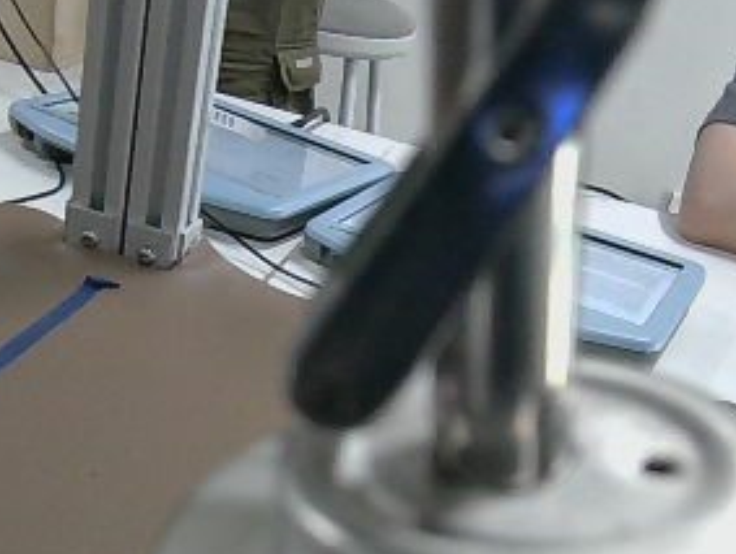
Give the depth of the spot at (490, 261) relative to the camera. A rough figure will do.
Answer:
Approx. 13 centimeters.
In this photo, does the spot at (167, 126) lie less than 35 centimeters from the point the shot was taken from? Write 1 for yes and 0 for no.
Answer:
0
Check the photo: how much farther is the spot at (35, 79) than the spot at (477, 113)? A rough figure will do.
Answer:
Approx. 108 centimeters.
